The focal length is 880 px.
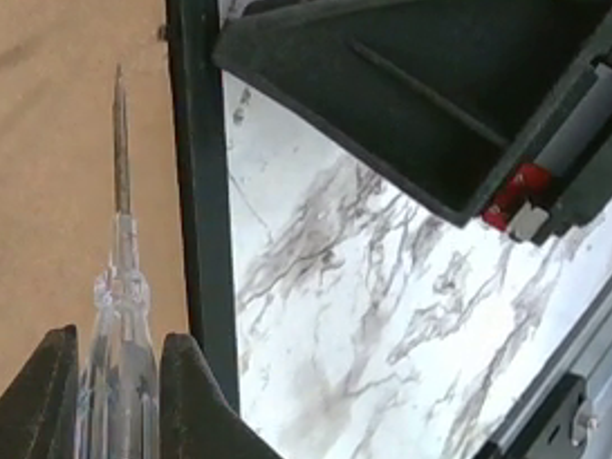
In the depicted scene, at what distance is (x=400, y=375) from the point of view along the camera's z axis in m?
0.404

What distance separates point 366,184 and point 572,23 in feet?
0.457

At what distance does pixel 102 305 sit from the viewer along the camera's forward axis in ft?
0.475

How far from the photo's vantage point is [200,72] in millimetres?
247

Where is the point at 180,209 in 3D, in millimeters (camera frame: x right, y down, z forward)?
(-37, -6, 258)

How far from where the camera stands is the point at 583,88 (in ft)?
0.715

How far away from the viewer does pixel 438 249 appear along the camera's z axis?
406 mm

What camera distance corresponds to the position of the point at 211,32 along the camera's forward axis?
249 millimetres

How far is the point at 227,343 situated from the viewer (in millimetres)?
289

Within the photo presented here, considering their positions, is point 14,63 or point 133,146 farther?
point 133,146

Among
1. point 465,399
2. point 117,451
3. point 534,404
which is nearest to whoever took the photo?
point 117,451

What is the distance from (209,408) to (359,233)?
0.249m

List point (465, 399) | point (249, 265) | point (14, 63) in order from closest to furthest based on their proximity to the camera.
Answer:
1. point (14, 63)
2. point (249, 265)
3. point (465, 399)

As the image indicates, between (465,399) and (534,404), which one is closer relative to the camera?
(465,399)

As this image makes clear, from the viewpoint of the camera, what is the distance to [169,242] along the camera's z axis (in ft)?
0.832

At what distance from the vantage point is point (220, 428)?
0.099 metres

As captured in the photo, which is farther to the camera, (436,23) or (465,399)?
(465,399)

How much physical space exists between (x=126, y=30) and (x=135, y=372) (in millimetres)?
120

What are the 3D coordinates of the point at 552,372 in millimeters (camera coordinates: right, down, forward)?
(144, 86, 551)

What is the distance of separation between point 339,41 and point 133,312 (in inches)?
4.53

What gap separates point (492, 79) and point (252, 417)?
156 mm

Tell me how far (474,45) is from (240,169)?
0.091 m

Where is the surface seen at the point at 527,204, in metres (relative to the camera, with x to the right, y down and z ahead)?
(0.053, -0.006, 0.227)
